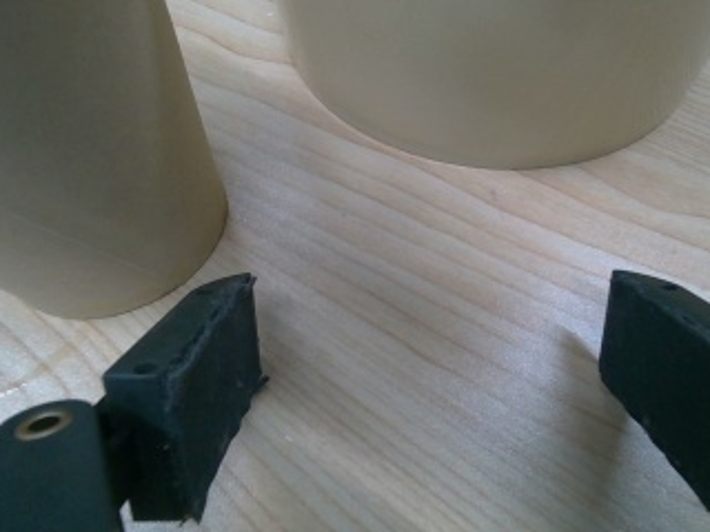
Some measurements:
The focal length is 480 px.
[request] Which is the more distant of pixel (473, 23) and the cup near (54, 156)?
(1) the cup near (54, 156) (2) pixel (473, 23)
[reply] (2) pixel (473, 23)
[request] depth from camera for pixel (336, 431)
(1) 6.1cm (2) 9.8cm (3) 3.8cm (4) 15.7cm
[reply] (2) 9.8cm
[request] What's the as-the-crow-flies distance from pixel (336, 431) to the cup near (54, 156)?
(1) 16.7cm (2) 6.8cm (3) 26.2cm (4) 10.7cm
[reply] (2) 6.8cm
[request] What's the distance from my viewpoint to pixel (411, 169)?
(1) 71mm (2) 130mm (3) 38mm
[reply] (2) 130mm
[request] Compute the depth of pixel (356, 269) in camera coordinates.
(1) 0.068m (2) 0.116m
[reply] (2) 0.116m
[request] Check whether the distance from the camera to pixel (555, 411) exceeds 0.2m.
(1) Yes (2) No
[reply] (2) No
